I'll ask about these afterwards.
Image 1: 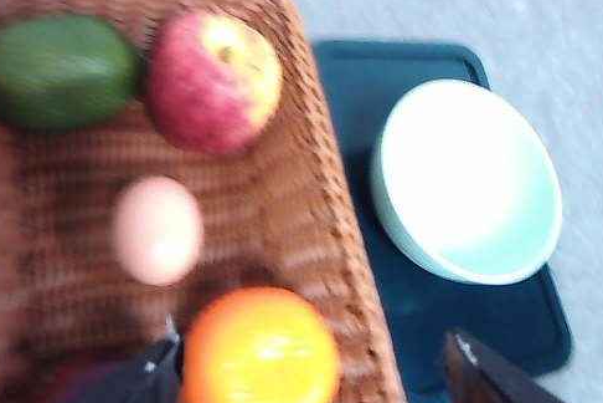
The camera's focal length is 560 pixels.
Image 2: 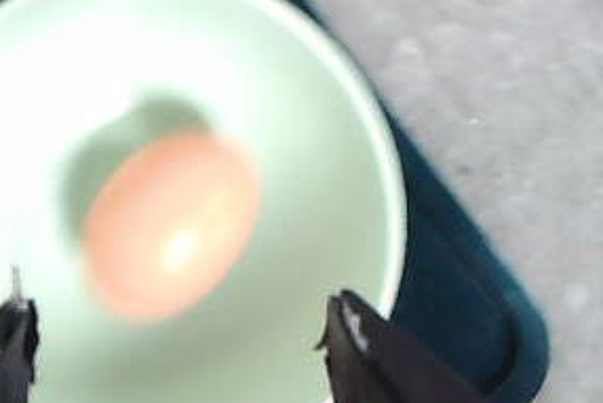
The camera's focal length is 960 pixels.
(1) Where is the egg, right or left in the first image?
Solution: left
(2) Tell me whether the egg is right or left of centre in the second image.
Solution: left
